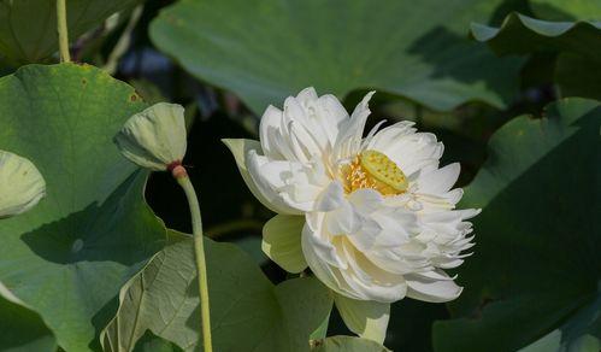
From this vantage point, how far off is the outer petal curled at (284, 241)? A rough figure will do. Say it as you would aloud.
Ninety-five centimetres.
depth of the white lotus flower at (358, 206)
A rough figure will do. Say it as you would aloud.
Ninety-one centimetres.
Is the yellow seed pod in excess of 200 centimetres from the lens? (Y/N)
N.
